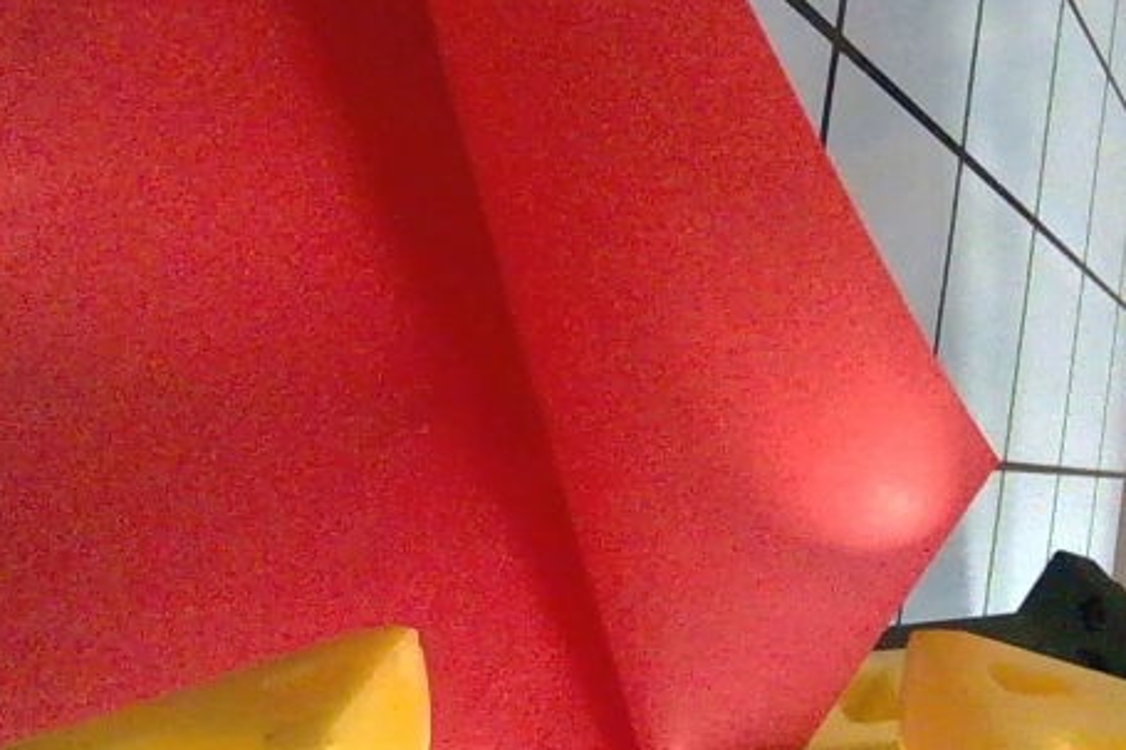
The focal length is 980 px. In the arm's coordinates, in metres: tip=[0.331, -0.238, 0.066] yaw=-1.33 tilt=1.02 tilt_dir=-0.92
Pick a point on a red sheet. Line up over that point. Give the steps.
Red sheet: pixel (367, 246)
Where the gripper would land: (295, 559)
Error right in the image ≈ 0.012 m
Error up in the image ≈ 0.040 m
Image right, in the arm's axes = (cos(yaw), sin(yaw)) = (cos(-1.33), sin(-1.33)) = (0.238, -0.971)
Image up, in the arm's axes = (-sin(yaw), cos(yaw)) = (0.971, 0.238)
Move = error right × image right + error up × image up = 0.012 × (0.238, -0.971) + 0.040 × (0.971, 0.238) = (0.042, -0.002) m
Target = tip + move = (0.331, -0.238) + (0.042, -0.002) = (0.373, -0.240) m
Distance to move = √(0.042² + (-0.002)²) = 0.042 m
Lined up before the move (within 0.02 m)? 0.042 ≥ 0.02, so no
